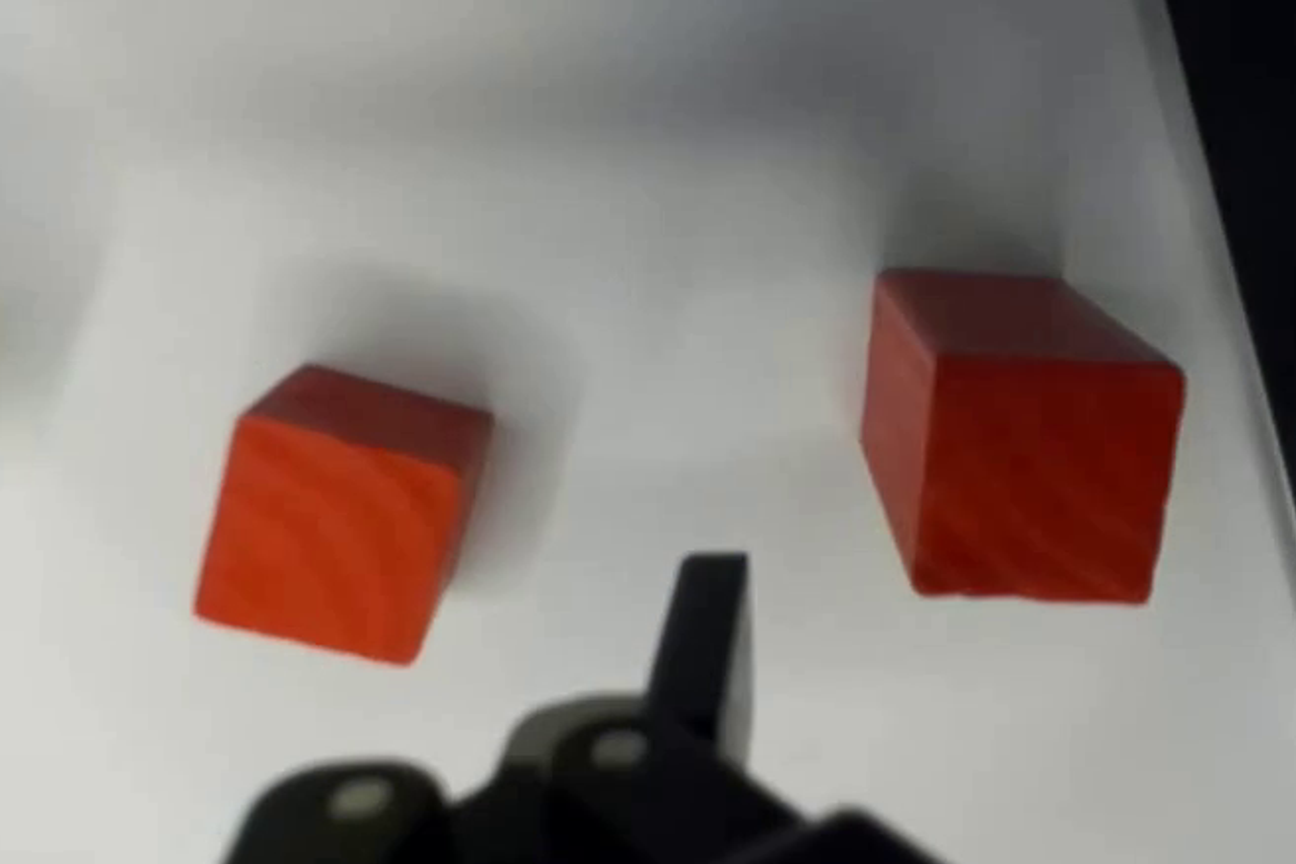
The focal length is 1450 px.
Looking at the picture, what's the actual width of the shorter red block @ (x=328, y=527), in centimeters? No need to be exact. 3cm, roughly.
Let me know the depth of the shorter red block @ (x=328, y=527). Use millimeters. Maybe 187mm.
